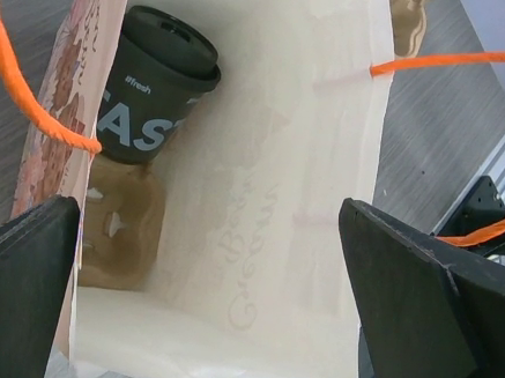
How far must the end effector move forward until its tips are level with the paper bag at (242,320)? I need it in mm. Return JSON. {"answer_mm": 7}
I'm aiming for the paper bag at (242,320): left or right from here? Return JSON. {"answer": "right"}
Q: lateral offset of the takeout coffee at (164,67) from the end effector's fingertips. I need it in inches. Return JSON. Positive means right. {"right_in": -1.2}
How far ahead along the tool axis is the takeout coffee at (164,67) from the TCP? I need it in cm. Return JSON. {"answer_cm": 14.7}
